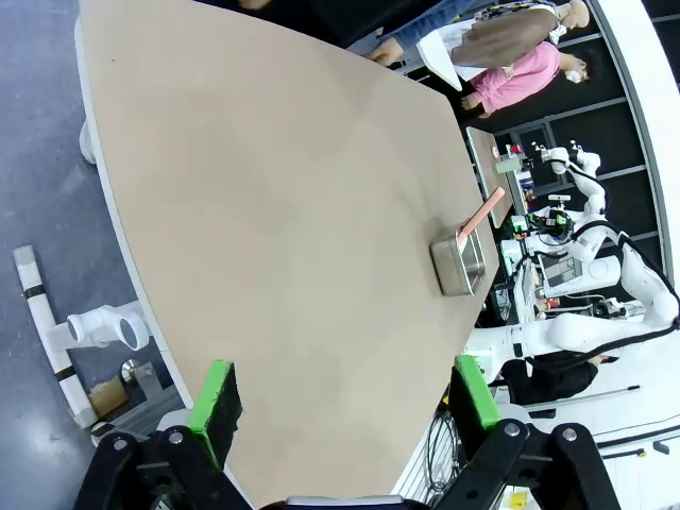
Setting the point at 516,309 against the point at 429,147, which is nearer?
the point at 429,147

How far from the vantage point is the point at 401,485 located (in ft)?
2.352

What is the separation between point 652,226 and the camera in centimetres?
343.9

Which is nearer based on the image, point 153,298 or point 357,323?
point 153,298

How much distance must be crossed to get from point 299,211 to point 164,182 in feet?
0.514

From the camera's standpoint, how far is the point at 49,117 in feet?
2.853

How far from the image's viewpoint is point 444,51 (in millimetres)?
1549

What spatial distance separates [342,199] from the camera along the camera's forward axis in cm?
46.4

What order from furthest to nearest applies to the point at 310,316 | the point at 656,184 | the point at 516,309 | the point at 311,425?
the point at 656,184 > the point at 516,309 > the point at 310,316 > the point at 311,425

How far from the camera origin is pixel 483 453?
0.280 feet

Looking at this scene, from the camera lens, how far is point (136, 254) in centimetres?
23.2

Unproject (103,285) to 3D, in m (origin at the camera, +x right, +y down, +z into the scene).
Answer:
(-0.669, 0.069, 0.955)

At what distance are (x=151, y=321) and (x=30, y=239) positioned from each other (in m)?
0.889

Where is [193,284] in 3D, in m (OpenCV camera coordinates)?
(-0.106, 0.017, 0.268)

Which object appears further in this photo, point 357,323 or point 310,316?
point 357,323

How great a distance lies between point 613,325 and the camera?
904mm

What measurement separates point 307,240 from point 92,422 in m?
0.854

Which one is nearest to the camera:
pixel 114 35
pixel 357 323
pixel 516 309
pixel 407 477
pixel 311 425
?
pixel 114 35

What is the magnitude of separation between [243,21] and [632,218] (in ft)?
15.667

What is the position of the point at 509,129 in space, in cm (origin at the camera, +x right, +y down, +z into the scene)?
(208.3, -161.5, 423.6)

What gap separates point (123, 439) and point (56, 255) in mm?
1036

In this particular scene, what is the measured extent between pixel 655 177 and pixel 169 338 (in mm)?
4707

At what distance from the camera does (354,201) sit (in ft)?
1.607
